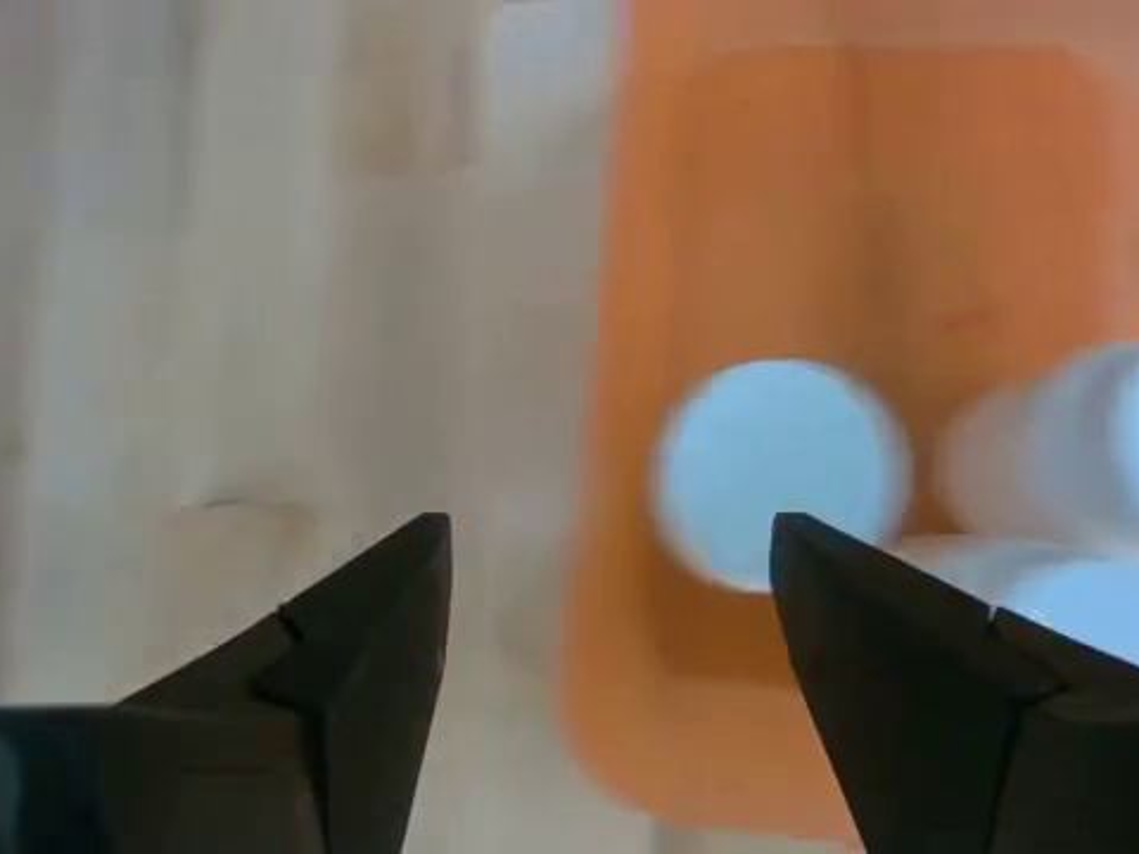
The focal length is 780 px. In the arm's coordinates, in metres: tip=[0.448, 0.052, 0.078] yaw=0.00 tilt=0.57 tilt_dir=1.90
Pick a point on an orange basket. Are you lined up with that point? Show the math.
Orange basket: at (947, 188)
Going straight down, the gripper lands at: (667, 557)
Offset right in the picture ≈ 0.072 m
Offset up in the picture ≈ 0.091 m
Picture right, in the arm's axes = (cos(yaw), sin(yaw)) = (cos(0.00), sin(0.00)) = (1.000, 0.000)
Picture up, in the arm's axes = (-sin(yaw), cos(yaw)) = (0.000, 1.000)
Move = offset right * picture right + offset up * picture up = 0.072 * (1.000, 0.000) + 0.091 * (0.000, 1.000) = (0.072, 0.091) m
New position = tip + move = (0.448, 0.052) + (0.072, 0.091) = (0.520, 0.143) m
Distance to move = sqrt(0.072^2 + 0.091^2) = 0.116 m
Lined up (within 0.02 m)? 0.116 >= 0.02, so no
